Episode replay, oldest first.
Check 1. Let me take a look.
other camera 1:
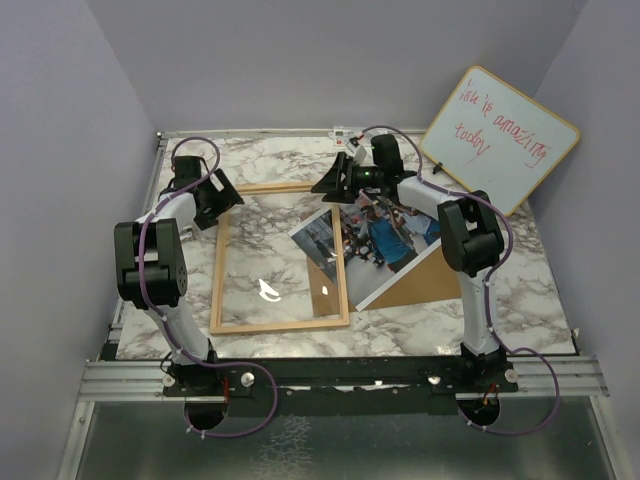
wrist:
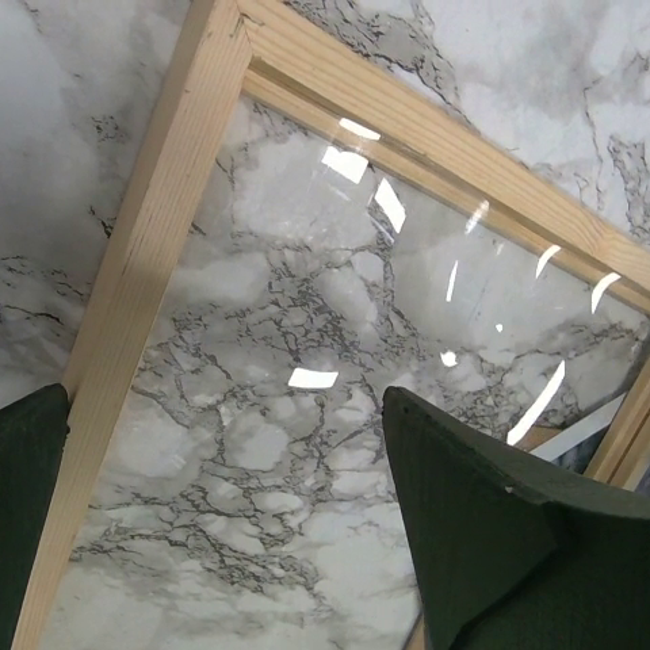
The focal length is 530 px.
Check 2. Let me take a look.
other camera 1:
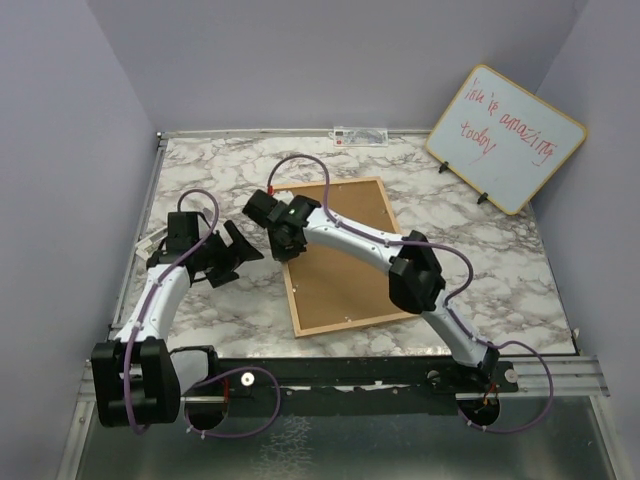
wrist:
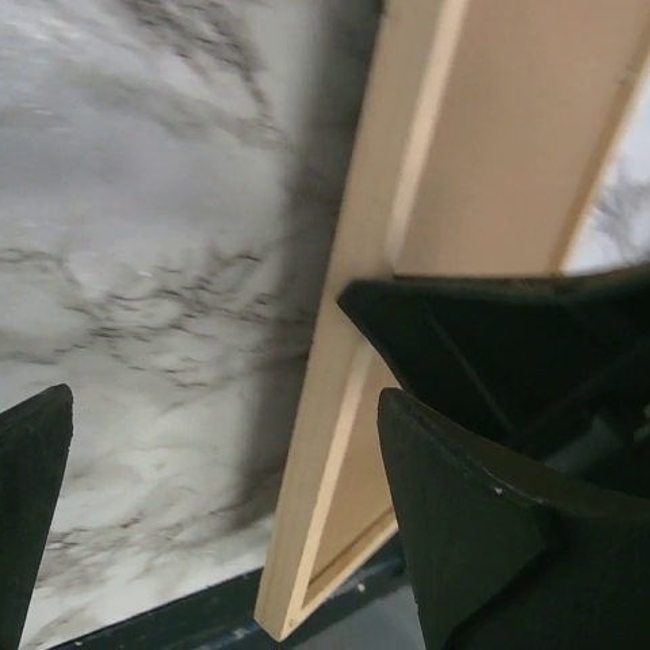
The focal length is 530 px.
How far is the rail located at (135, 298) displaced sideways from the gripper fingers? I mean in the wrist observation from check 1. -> Looks like 2.6 cm to the left.
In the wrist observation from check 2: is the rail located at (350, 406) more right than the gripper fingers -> Yes.
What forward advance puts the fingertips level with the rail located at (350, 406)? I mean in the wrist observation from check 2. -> 4.0 cm forward.
